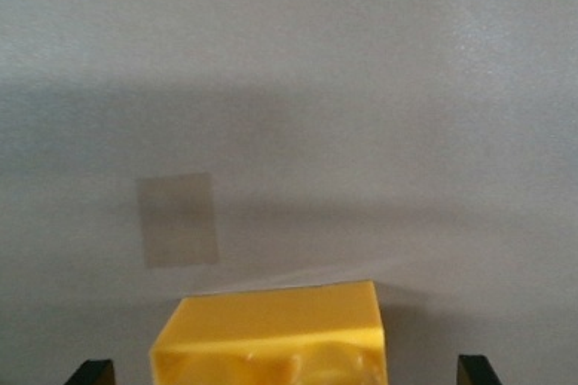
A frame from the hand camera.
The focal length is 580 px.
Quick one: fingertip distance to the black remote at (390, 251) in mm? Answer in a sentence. I don't see a black remote.
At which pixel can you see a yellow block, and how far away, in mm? (272, 384), 157 mm
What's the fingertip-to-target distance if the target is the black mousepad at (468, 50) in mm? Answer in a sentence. This image doesn't seem to have a black mousepad in it.
